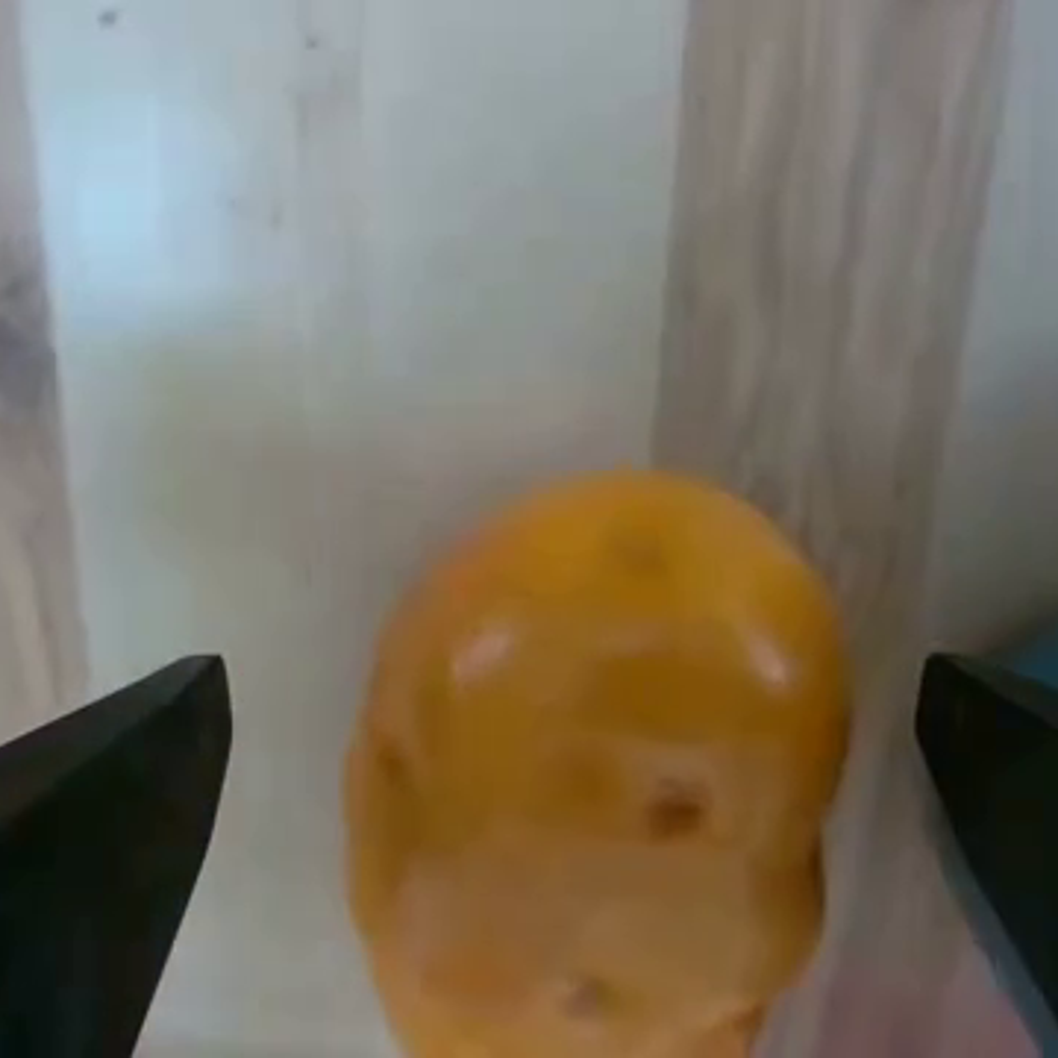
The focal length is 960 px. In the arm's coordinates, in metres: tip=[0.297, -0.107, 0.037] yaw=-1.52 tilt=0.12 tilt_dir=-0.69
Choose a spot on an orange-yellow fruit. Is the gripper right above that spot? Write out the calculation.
Orange-yellow fruit: pixel (603, 747)
Where the gripper would land: (575, 707)
Offset right in the image ≈ 0.001 m
Offset up in the image ≈ 0.000 m
Image right, in the arm's axes = (cos(yaw), sin(yaw)) = (cos(-1.52), sin(-1.52)) = (0.051, -0.999)
Image up, in the arm's axes = (-sin(yaw), cos(yaw)) = (0.999, 0.051)
Move = offset right × image right + offset up × image up = 0.001 × (0.051, -0.999) + 0.000 × (0.999, 0.051) = (0.000, -0.001) m
New position = tip + move = (0.297, -0.107) + (0.000, -0.001) = (0.297, -0.108) m
Length of the move = √(0.000² + (-0.001)²) = 0.001 m
Lined up (within 0.02 m)? 0.001 < 0.02, so yes
